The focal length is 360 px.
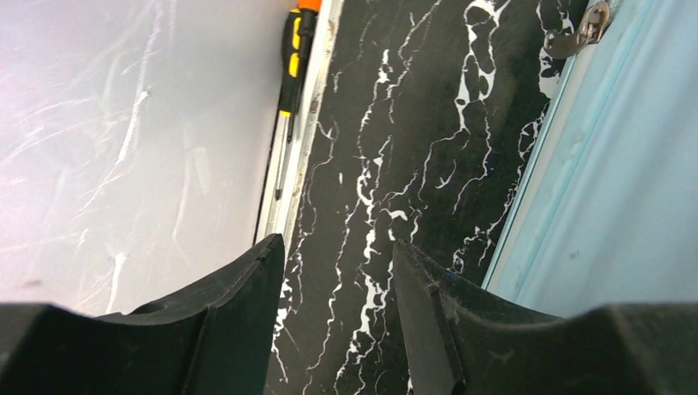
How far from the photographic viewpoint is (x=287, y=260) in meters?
0.372

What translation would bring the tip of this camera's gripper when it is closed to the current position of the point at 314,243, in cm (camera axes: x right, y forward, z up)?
(-2.5, 20.5, -2.5)

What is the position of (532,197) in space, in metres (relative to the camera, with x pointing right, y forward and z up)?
(0.138, 0.257, 0.003)

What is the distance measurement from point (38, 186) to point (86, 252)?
0.059 m

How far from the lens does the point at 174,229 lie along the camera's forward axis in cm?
30.4

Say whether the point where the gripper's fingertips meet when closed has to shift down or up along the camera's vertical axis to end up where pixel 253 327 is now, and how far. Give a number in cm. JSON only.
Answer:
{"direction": "down", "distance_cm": 1.8}

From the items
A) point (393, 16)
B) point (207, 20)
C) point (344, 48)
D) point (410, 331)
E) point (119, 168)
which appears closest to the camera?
point (410, 331)

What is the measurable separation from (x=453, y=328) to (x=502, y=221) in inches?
9.42

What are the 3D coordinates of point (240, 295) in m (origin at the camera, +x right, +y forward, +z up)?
(-0.025, 0.088, -0.023)

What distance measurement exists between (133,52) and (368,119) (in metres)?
0.177

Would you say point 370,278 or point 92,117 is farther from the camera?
point 370,278

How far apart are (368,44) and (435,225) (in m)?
0.163

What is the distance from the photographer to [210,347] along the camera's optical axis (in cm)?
6.8

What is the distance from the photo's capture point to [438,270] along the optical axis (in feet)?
0.341

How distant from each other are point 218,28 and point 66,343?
284 millimetres

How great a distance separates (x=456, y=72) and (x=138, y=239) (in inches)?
10.83

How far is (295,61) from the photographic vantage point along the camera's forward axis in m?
0.345

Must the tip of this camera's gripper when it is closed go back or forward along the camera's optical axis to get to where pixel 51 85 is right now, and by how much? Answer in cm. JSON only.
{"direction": "forward", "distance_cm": 3.1}

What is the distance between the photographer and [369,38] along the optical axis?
11.52 inches

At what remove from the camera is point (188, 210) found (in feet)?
1.025

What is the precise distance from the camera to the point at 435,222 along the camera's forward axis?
0.305 metres

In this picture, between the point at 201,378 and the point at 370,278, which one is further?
the point at 370,278

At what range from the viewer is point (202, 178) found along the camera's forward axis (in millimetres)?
316

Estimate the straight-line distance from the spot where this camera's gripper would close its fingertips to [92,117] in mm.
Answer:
168

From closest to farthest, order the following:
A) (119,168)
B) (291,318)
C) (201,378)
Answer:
(201,378) < (119,168) < (291,318)

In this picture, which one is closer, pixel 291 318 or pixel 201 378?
pixel 201 378

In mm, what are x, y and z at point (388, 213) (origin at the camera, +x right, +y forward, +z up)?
(41, 319, -11)
